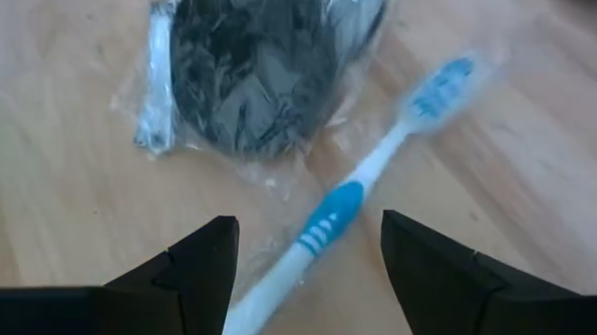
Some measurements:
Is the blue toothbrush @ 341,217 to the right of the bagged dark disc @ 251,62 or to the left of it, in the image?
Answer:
Right
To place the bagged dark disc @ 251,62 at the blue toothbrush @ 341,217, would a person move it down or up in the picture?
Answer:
Down
